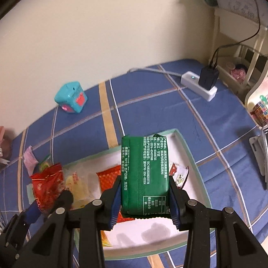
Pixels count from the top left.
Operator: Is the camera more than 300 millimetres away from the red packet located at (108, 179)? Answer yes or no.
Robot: no
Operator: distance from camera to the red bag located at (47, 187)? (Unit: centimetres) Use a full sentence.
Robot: From where the picture was taken, the red bag located at (47, 187) is about 11 centimetres away.
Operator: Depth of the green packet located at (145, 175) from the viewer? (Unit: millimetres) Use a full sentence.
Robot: The green packet located at (145, 175) is at a depth of 97 millimetres.
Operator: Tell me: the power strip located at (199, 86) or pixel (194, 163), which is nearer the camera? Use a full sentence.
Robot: Of the power strip located at (199, 86) and pixel (194, 163), nearest the camera position is pixel (194, 163).
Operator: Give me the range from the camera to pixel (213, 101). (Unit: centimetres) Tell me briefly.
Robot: The z-distance from the camera to pixel (213, 101) is 32 centimetres.
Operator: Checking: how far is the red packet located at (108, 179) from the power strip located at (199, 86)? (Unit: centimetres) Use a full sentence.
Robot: The straight-line distance between the red packet located at (108, 179) and the power strip located at (199, 86) is 35 centimetres.
